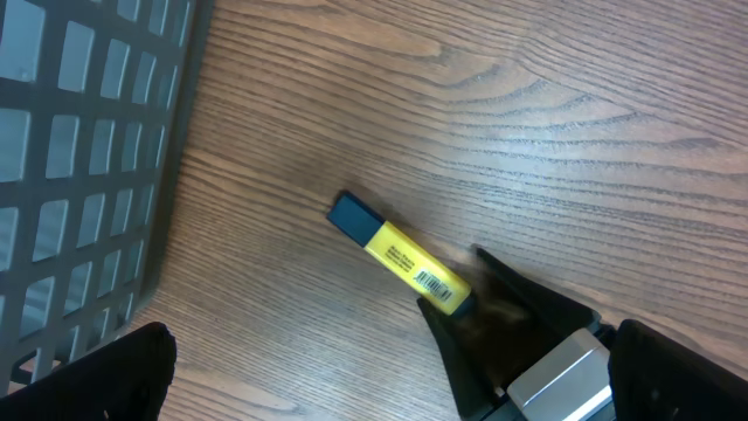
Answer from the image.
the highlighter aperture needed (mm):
24
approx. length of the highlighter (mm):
118
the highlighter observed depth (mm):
252
